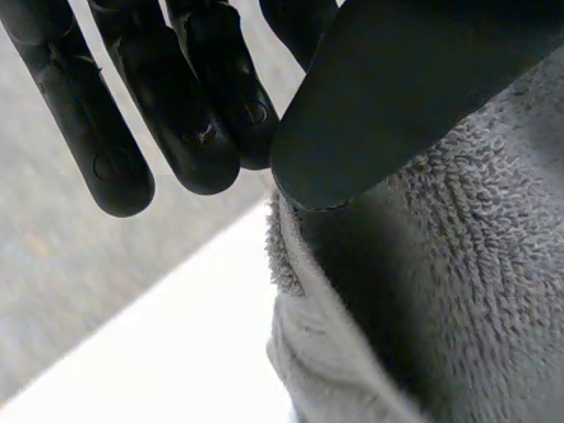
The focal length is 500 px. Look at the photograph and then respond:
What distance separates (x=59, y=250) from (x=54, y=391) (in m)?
0.177

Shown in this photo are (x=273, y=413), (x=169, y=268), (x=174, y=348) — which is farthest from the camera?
(x=169, y=268)

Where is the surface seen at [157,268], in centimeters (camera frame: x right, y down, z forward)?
(-17.9, 8.1, 71.7)

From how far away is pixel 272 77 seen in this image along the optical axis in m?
0.746

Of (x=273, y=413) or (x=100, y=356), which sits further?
(x=100, y=356)

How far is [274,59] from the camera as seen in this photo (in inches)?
29.26

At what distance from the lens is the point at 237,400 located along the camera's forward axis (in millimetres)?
422

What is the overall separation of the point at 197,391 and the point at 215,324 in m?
0.093

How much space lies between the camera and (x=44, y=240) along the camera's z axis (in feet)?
2.100

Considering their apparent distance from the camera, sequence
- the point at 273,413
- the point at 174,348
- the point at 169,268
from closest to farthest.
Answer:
1. the point at 273,413
2. the point at 174,348
3. the point at 169,268

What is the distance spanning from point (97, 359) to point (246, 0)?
52.9 cm

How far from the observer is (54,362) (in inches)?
26.60

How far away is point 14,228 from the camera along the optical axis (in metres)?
0.621

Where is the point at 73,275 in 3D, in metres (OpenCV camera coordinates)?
(-0.281, 0.087, 0.666)

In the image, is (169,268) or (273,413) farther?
(169,268)

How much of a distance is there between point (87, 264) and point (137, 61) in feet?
1.969

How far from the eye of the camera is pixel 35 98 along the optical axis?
603 millimetres

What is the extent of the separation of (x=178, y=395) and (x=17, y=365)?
1.034 feet

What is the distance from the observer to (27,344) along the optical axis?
0.656 metres

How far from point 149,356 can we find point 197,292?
10.1 centimetres

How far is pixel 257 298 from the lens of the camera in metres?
0.542

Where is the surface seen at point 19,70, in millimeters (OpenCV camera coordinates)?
(-318, -171, 590)
